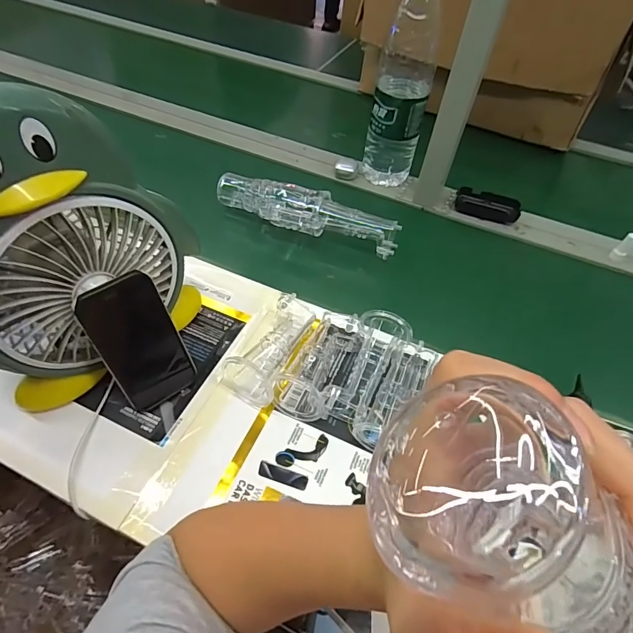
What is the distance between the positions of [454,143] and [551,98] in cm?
34.3

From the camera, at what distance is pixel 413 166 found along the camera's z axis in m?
0.760

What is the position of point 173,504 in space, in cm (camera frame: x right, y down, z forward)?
(-14.2, 18.6, 40.5)

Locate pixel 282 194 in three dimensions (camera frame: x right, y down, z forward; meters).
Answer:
(-0.053, -0.191, 0.640)

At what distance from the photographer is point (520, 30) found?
748 millimetres

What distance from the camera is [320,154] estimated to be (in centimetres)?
81.4

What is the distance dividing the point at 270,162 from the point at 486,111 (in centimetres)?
49.1

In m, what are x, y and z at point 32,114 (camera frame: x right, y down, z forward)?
(-0.216, -0.154, 0.311)

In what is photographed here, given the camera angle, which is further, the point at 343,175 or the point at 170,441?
the point at 343,175

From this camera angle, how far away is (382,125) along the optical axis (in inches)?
27.12

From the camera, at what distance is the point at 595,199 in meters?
1.010

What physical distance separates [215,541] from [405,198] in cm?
63.8

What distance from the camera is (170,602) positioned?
0.250m

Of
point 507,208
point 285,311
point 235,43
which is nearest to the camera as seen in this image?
point 285,311

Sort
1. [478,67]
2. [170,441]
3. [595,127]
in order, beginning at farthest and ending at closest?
[595,127], [478,67], [170,441]

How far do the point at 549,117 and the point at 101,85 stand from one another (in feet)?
3.216

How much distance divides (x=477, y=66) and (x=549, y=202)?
0.603m

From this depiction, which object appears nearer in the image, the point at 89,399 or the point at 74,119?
the point at 74,119

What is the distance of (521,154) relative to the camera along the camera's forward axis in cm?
96.0

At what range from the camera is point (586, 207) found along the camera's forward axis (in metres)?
1.025

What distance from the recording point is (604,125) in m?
1.061

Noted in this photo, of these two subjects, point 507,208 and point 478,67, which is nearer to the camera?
point 478,67

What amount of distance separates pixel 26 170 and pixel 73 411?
25.5cm
